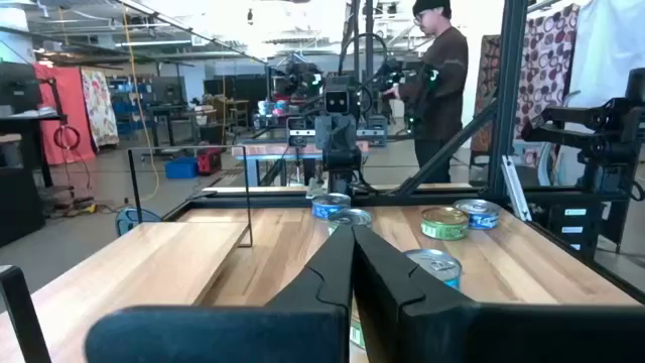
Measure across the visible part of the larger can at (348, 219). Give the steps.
True size: about 7.8 cm
Edge pixels: (329, 223), (370, 215)
Size in pixels = sqrt((370 - 329)^2 + (223 - 215)^2) = 42 px
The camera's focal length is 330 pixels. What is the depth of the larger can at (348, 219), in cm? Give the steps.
Distance from the camera = focal length * true size / size in pixels = 330 * 7.8 / 42 = 61.3 cm
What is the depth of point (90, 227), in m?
3.018
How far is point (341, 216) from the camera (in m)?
0.619
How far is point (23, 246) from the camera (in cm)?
266.5
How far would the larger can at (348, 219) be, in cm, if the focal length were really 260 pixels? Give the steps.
Distance from the camera = focal length * true size / size in pixels = 260 * 7.8 / 42 = 48.3 cm
